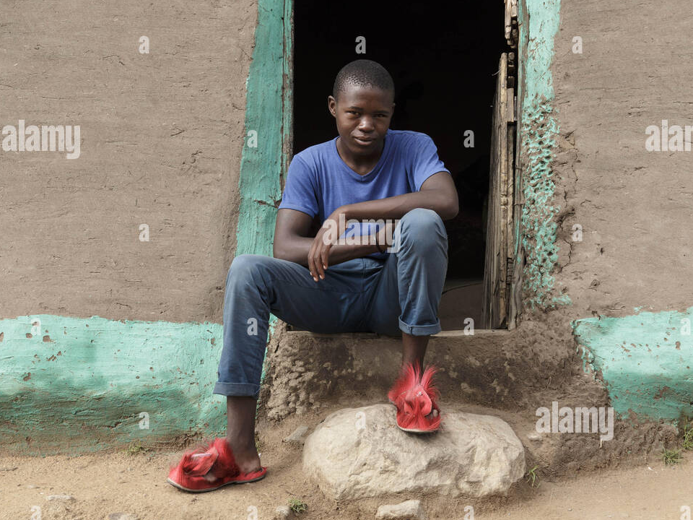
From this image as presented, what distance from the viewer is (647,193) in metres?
3.14

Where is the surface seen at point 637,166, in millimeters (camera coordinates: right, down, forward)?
(1188, -381, 3153)

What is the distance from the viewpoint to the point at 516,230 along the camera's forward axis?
131 inches

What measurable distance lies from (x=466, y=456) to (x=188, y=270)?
51.5 inches

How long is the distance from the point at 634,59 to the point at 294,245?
162cm

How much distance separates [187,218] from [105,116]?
0.53 meters

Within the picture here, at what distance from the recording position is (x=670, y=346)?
121 inches

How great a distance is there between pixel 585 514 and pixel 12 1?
296 centimetres

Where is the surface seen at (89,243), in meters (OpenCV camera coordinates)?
(-1.03, -0.06, 3.14)

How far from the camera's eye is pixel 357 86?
2.84 m

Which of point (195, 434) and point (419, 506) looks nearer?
point (419, 506)

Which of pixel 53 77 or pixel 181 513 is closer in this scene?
pixel 181 513

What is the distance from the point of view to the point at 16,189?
125 inches

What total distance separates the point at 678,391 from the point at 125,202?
2330 millimetres

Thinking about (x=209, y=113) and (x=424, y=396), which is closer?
(x=424, y=396)

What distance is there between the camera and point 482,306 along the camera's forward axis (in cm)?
495

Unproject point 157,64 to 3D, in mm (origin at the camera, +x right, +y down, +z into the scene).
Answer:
(-772, -796, 3197)

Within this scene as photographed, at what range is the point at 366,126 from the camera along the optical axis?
2840mm

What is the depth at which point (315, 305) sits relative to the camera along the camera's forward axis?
2.83 metres

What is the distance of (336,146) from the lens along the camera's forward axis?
305 centimetres

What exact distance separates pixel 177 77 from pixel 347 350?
1.31 m
